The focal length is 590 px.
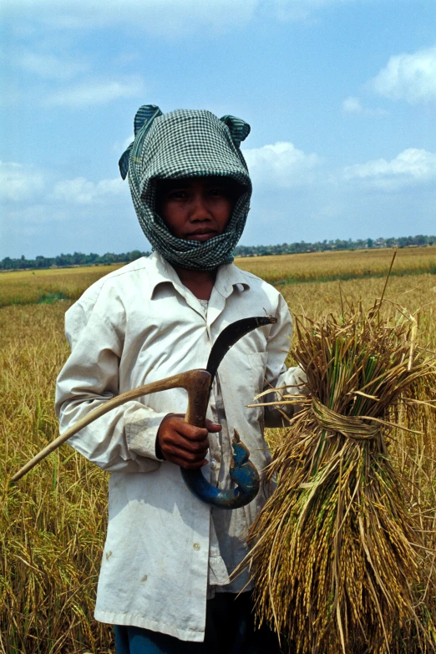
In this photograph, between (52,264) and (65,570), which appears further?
(52,264)

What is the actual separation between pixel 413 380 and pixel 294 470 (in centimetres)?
34

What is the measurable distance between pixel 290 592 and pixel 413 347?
0.61 metres

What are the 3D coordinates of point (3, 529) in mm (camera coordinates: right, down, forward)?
(-809, 767, 2234)

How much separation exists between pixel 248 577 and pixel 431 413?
627mm

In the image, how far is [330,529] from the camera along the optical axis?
1.29 meters

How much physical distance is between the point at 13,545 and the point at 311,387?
1377mm

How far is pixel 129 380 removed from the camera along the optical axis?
1491 mm

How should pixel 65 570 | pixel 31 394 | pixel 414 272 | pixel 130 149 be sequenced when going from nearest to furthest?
pixel 130 149 → pixel 65 570 → pixel 31 394 → pixel 414 272

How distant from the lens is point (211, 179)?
152cm

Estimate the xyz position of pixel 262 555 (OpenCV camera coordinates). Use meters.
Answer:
(0.10, 0.53, 1.38)

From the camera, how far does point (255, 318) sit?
4.35 ft

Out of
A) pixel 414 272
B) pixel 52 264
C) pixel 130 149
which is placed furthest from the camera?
pixel 52 264

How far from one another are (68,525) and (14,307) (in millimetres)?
14696

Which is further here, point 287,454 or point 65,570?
point 65,570

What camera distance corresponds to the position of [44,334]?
26.1 feet

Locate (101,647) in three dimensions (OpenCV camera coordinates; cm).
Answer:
(-40, 109, 202)

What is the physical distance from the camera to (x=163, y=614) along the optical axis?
1366 mm

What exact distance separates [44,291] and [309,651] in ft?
73.9

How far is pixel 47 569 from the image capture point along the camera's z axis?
6.48 feet

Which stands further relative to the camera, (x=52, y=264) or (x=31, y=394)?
(x=52, y=264)

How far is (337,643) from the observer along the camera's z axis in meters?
1.32

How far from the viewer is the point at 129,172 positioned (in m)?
1.61
